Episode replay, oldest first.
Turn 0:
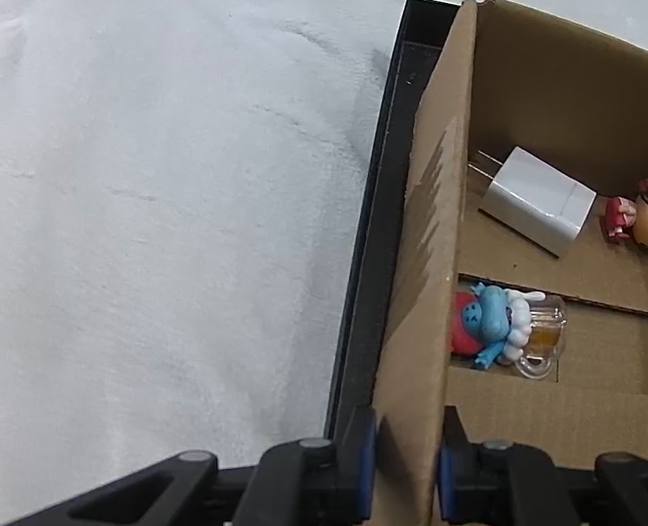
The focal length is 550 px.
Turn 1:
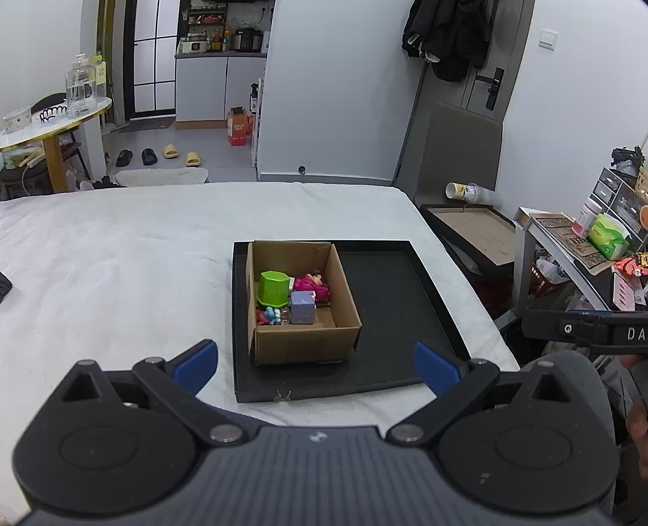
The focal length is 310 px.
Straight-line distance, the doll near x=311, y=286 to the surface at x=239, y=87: 264.6 cm.
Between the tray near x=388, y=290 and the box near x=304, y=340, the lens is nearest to the box.
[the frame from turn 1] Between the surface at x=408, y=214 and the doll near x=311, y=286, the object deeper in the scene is the surface at x=408, y=214.
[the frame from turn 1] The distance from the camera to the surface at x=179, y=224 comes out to 72.4 cm.
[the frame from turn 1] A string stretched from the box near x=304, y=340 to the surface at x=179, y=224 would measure 49.7 cm.
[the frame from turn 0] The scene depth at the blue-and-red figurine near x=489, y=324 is 21.3 cm.
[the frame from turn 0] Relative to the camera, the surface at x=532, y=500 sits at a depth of 7.5 cm.
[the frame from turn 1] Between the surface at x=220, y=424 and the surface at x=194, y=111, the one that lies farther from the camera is the surface at x=194, y=111.
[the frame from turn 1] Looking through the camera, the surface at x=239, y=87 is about 247.2 cm away.
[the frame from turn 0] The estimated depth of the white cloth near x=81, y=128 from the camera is 29.0 cm.
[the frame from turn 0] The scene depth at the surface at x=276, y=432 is 21.5 cm.
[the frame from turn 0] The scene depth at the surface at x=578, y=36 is 19.4 cm.
